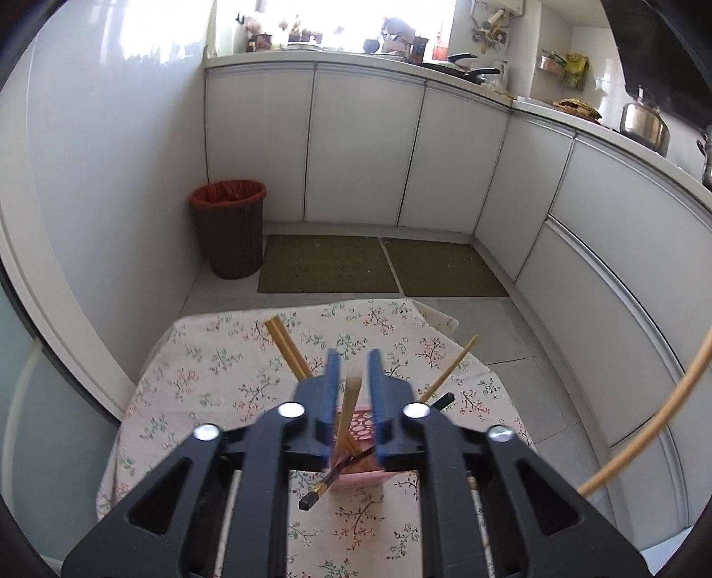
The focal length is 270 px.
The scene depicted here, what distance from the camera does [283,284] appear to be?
36.37 inches

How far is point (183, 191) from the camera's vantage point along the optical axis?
0.714 m

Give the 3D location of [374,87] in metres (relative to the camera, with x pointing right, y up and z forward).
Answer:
(0.062, 0.714, 0.769)

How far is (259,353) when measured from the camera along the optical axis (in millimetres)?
397

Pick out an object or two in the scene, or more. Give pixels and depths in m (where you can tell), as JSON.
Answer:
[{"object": "wooden chopstick", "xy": [349, 409]}, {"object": "pink perforated holder", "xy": [362, 427], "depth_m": 0.279}, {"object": "red liner", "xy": [229, 194], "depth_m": 0.884}, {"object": "counter", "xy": [629, 146]}, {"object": "floral tablecloth", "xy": [214, 383], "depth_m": 0.347}]

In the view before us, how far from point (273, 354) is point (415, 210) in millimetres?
945

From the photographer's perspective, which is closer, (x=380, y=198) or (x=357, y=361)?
(x=357, y=361)

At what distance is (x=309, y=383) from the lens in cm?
9.7

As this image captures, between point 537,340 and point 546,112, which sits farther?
point 537,340

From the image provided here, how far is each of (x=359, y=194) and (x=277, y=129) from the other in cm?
41.9

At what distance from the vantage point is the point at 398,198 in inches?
42.95

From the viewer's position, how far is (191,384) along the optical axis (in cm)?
33.7

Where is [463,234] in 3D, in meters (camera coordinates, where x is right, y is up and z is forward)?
(0.523, 0.276, 1.258)

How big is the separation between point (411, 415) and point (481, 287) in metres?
1.111

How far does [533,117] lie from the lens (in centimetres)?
72.3

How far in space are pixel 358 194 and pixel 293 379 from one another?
2.830 feet

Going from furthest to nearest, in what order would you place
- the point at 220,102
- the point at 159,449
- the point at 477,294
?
the point at 477,294 → the point at 220,102 → the point at 159,449

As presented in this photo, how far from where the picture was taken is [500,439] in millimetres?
62
